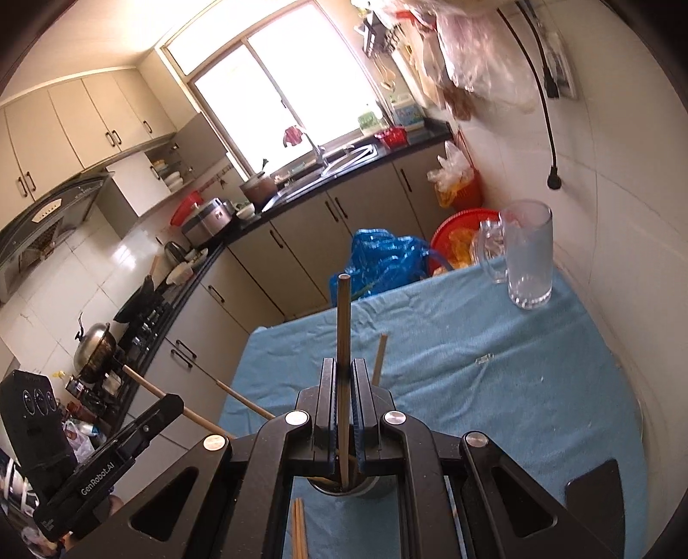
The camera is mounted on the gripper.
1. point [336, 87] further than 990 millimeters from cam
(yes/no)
yes
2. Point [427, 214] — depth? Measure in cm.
approximately 130.4 centimeters
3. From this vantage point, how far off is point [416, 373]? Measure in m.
approximately 0.369 meters
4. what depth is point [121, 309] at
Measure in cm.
approximately 108.5 centimeters
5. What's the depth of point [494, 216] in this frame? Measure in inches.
approximately 27.8 inches
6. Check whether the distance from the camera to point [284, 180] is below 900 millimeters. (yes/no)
no
